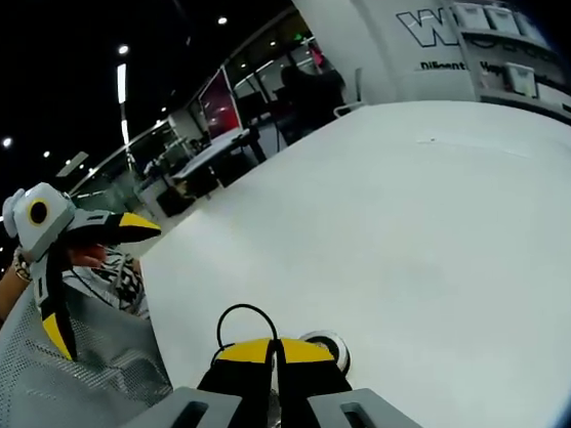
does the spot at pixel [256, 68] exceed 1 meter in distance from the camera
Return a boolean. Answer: True
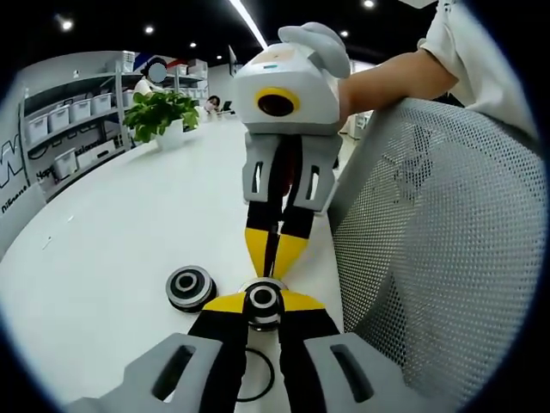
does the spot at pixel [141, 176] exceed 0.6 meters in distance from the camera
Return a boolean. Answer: False
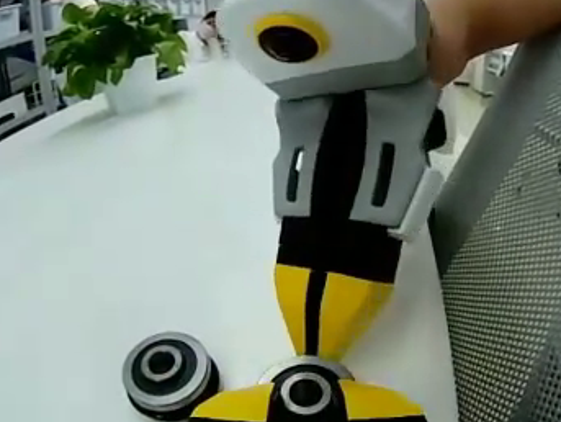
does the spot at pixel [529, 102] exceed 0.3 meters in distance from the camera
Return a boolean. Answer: False
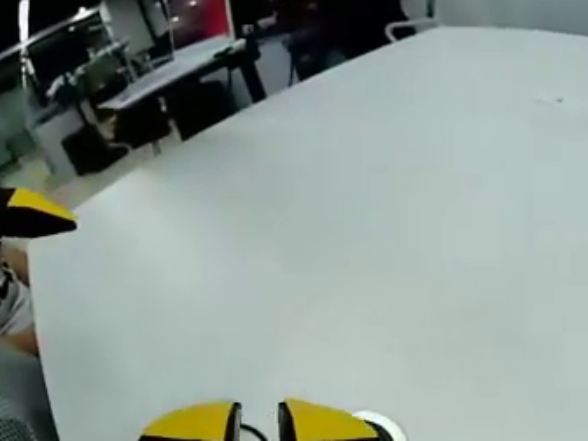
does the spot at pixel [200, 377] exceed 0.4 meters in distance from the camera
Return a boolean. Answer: False
